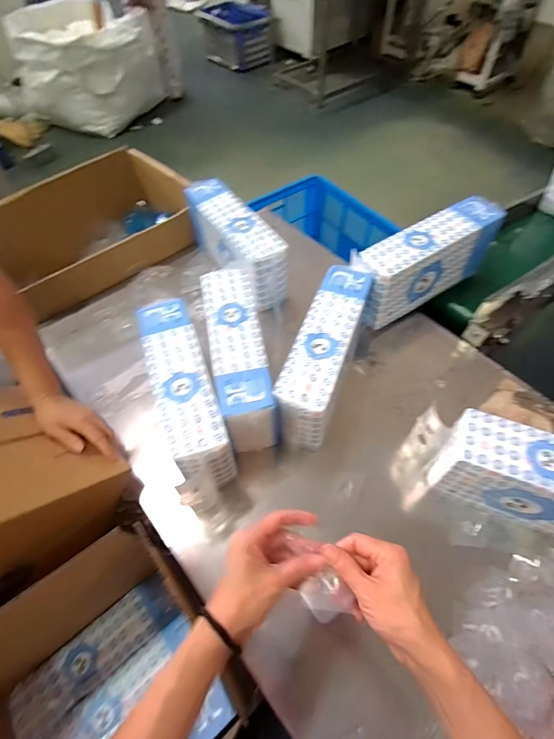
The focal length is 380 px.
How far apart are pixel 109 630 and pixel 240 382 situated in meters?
0.524

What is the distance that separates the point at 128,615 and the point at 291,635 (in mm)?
332

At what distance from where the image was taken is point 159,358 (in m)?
0.652

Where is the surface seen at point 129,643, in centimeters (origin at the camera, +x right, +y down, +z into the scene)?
(-26.8, 49.6, 68.2)

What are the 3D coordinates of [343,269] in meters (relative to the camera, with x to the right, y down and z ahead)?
(0.135, -0.204, 0.765)

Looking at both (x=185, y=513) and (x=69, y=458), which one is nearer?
(x=69, y=458)

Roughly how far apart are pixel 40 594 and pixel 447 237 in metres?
1.004

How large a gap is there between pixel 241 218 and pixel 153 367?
438 mm

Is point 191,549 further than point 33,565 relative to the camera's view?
Yes

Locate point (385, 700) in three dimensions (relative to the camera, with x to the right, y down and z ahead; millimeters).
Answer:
(153, 466, 530)

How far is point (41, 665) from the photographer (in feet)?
2.192

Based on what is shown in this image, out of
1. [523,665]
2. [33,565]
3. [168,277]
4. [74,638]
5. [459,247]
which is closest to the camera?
[523,665]

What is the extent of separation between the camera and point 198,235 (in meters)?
1.031

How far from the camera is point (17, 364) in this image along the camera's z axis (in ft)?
2.078

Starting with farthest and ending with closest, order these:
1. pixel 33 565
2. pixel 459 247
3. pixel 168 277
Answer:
1. pixel 168 277
2. pixel 459 247
3. pixel 33 565

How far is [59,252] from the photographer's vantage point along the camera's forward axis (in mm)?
1234

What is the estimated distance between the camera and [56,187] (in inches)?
44.94

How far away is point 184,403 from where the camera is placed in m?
0.596

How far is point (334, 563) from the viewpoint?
39.0cm

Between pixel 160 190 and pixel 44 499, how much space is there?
101.2 cm

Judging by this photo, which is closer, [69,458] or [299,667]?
[299,667]

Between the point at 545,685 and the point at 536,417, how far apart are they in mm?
434

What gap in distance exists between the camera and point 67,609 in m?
0.668
